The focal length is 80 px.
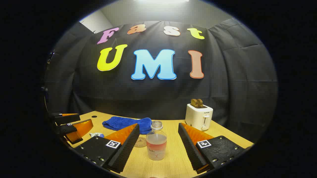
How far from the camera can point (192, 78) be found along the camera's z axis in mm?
606

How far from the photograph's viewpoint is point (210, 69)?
0.59m

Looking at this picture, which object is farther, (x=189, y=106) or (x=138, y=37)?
(x=138, y=37)

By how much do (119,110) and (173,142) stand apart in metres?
0.55

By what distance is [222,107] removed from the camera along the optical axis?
0.57 m

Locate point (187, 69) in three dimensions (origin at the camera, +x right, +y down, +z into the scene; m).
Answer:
(0.236, -0.200, 0.607)

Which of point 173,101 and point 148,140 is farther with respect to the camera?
point 173,101

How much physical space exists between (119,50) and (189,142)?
0.86m

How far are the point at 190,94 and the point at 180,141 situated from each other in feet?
1.38

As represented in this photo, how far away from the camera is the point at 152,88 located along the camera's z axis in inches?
24.23

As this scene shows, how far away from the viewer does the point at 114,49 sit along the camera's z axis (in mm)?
608

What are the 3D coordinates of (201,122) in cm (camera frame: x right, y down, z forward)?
(23.9, 19.8, 36.4)

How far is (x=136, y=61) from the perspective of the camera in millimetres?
610

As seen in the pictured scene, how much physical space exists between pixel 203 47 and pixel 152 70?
0.60 metres

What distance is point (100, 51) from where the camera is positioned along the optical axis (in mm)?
600

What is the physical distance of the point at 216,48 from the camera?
1.946 feet

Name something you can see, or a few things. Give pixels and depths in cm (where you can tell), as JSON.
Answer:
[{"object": "teapot", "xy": [97, 134]}, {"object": "round coaster", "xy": [140, 143], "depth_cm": 29.2}, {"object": "white toaster", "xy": [199, 116], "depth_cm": 36.9}, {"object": "bottle", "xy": [156, 143], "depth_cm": 17.0}]

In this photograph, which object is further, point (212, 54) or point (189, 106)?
point (212, 54)
